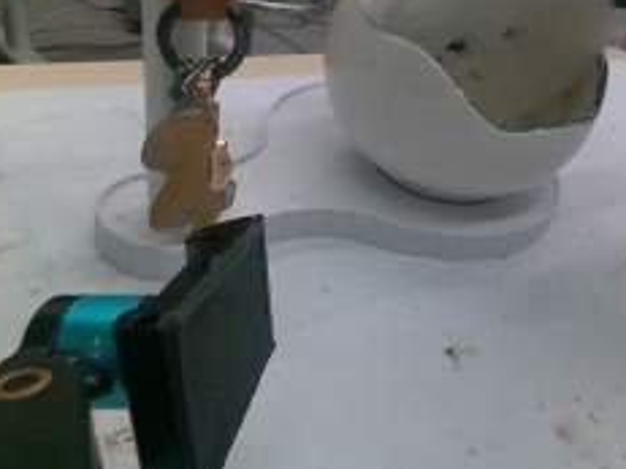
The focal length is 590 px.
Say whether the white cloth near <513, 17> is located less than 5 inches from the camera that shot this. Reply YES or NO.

NO

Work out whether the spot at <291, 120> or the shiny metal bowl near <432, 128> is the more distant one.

the spot at <291, 120>

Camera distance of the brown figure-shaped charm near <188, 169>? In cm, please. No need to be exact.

The depth is 21 centimeters.

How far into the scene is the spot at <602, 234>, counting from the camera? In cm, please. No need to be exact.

The camera is 31 centimeters from the spot at <602, 234>.

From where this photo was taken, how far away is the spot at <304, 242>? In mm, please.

Maybe 270 millimeters.

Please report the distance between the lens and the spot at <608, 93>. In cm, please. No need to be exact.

That's 51 centimeters.

